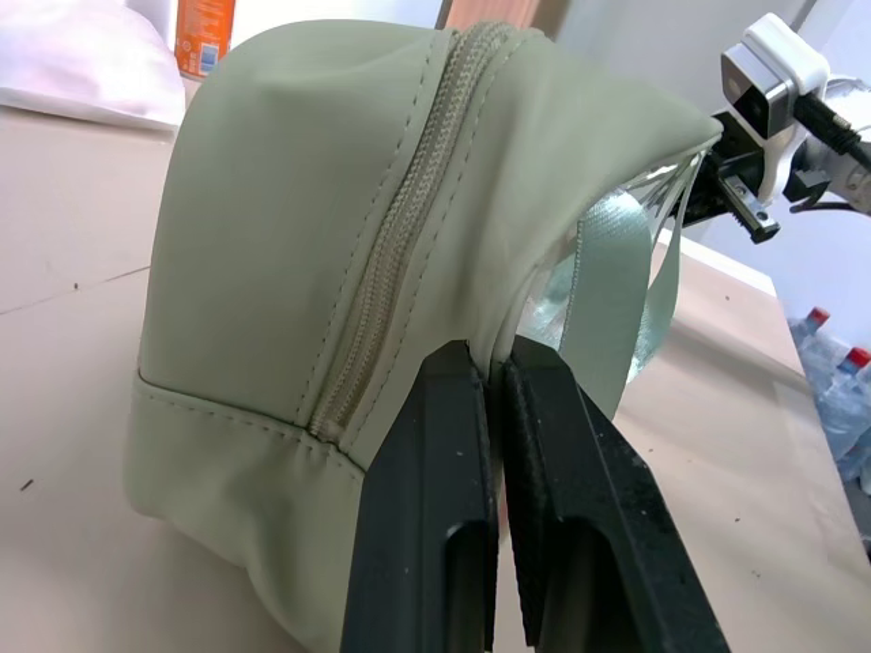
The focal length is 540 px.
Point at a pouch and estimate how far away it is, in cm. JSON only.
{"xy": [383, 184], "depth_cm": 10.2}
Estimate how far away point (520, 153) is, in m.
0.097
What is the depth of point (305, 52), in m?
0.109
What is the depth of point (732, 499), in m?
0.275
